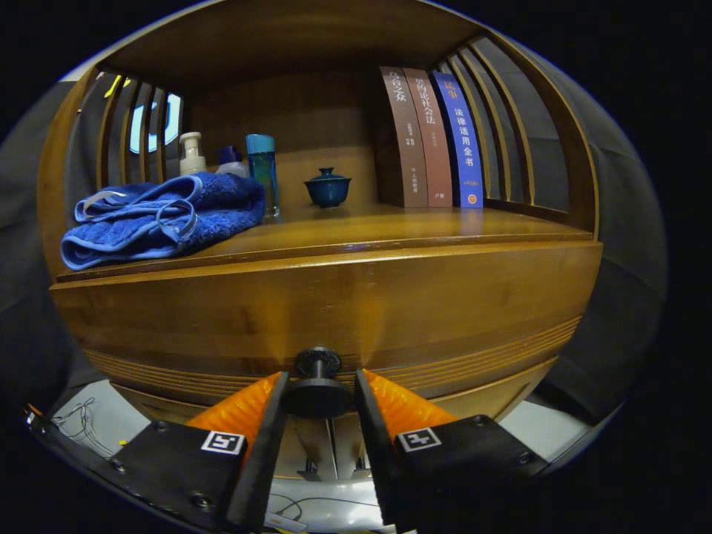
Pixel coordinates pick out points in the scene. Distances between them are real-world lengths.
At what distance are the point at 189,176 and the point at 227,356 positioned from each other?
146mm

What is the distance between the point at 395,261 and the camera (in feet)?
0.373

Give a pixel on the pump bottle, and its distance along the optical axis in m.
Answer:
(191, 154), 0.270 m

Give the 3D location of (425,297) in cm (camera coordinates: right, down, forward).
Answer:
(3.6, 1.8, 12.2)

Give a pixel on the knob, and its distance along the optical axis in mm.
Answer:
(318, 386), 103 mm

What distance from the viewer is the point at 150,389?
12.1 centimetres

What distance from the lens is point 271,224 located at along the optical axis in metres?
0.226

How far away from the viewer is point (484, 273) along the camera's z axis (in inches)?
4.83

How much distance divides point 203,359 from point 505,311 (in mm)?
196

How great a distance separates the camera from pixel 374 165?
430 millimetres

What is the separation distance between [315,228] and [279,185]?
317 mm

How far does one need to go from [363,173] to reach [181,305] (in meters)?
0.416

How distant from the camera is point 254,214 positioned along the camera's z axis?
0.234 m

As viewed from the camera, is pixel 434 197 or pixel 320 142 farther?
pixel 320 142

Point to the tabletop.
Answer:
(374, 226)

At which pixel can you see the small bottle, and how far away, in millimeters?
[231,162], 303 millimeters

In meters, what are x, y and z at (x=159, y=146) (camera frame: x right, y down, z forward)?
(-0.322, -0.249, 0.260)

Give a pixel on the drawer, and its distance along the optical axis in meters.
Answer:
(322, 311), 0.116 meters

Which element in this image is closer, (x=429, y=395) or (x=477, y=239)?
(x=477, y=239)

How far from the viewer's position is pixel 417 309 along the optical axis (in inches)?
4.86

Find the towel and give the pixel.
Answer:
(162, 219)

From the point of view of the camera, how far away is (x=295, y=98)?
13.98 inches
